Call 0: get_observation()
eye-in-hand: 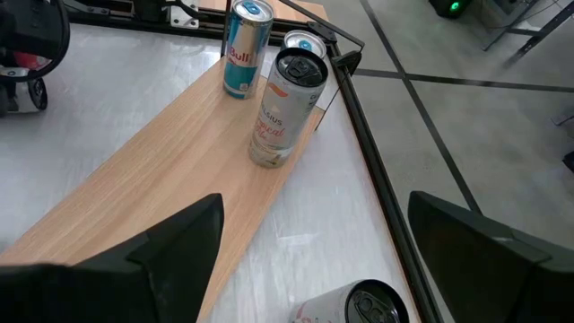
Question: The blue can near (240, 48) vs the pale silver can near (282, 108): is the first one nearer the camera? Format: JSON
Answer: {"answer": false}

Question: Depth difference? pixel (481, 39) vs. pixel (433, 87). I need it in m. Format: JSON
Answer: {"answer_m": 0.796}

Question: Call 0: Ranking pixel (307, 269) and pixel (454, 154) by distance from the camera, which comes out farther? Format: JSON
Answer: {"answer": "pixel (454, 154)"}

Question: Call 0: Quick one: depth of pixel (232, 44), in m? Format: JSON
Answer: {"answer_m": 0.364}

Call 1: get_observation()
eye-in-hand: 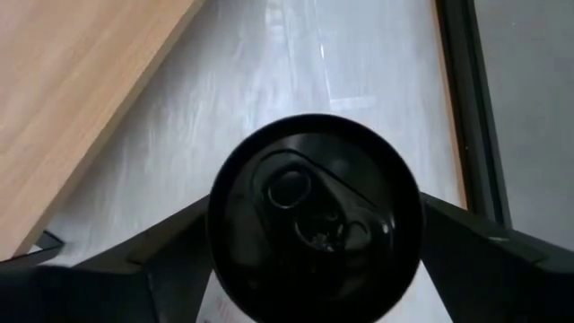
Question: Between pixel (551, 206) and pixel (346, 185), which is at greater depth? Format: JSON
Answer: {"answer": "pixel (551, 206)"}

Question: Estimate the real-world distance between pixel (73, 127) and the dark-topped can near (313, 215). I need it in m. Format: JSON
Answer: {"answer_m": 0.170}

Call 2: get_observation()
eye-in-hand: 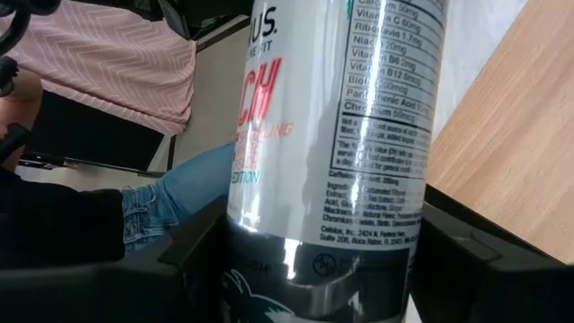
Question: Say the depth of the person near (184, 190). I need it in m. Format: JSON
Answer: {"answer_m": 0.742}

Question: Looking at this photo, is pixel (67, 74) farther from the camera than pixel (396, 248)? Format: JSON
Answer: {"answer": true}

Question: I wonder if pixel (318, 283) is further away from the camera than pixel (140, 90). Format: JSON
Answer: {"answer": false}

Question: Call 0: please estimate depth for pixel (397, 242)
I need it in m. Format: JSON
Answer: {"answer_m": 0.439}

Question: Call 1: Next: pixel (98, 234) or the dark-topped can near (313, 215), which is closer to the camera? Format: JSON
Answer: {"answer": "dark-topped can near (313, 215)"}

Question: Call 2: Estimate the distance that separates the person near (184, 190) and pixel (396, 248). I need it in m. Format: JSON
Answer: {"answer_m": 0.732}

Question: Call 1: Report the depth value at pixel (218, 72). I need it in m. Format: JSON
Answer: {"answer_m": 0.237}

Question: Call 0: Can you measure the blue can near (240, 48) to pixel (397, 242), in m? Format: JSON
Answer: {"answer_m": 0.358}

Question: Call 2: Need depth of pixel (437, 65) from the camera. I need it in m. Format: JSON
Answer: {"answer_m": 0.082}

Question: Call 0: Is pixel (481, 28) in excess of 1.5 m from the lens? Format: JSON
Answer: {"answer": true}

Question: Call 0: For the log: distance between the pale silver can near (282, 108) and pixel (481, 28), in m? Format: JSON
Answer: {"answer_m": 4.128}

